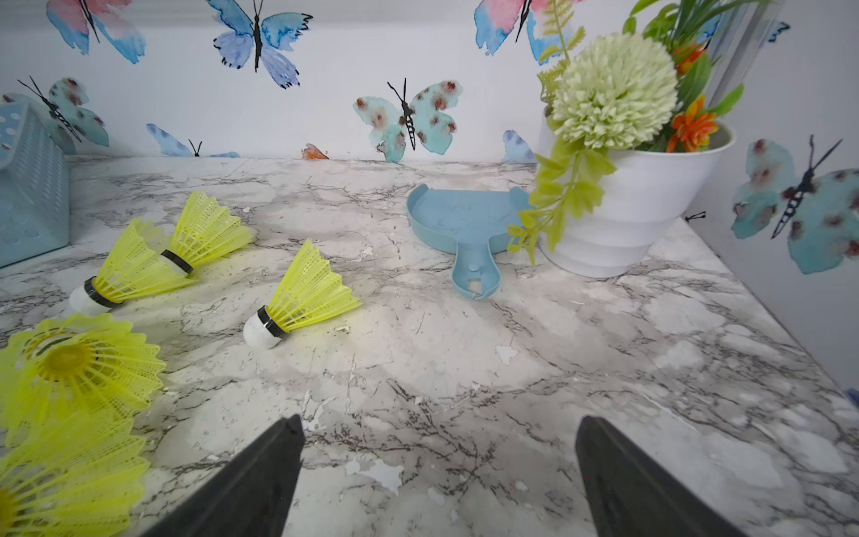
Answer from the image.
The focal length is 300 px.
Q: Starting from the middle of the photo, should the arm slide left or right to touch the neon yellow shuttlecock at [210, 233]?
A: left
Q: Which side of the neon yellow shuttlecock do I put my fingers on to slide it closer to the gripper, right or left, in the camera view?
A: left
